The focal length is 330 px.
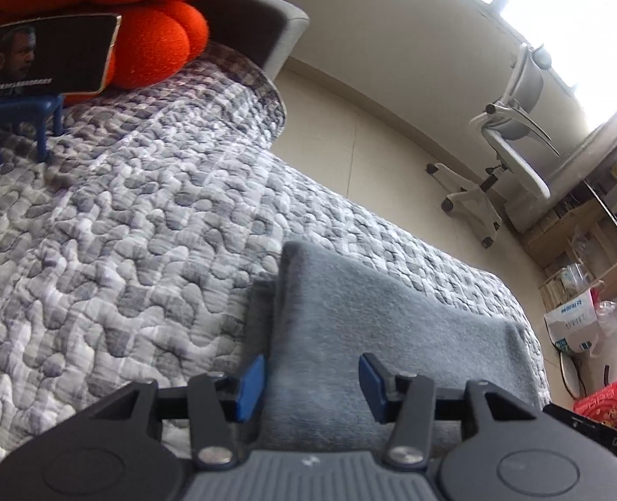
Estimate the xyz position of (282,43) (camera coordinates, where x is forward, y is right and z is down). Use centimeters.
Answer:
(49.5, -4.6, -37.0)

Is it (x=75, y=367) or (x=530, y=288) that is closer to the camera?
(x=75, y=367)

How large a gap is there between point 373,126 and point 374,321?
185.8 centimetres

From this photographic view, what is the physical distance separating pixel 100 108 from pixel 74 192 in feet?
0.501

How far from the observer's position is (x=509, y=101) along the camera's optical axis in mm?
1270

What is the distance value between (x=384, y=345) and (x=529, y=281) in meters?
2.011

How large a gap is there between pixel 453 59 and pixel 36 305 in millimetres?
2198

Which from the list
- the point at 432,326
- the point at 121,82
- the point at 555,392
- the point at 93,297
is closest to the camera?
the point at 93,297

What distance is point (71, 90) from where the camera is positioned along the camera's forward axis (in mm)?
198

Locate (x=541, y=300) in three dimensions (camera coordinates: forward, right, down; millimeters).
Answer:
(1643, 1460, 275)

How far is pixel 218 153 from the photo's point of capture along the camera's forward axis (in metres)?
0.311

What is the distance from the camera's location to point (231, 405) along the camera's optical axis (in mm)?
87

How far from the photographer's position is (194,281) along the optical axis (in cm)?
20.4

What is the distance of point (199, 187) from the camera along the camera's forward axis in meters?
0.255

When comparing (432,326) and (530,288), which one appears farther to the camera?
(530,288)

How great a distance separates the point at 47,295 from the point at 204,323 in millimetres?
105

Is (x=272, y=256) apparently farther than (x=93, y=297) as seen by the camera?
Yes

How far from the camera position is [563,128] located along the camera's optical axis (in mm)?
1606

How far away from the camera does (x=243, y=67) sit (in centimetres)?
48.8

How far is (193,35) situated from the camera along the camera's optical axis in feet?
1.192

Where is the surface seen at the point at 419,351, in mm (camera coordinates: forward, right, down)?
(210, 78, 69)

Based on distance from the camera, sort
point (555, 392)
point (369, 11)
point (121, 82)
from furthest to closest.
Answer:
point (369, 11) > point (555, 392) > point (121, 82)

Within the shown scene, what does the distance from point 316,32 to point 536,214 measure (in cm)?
189.4
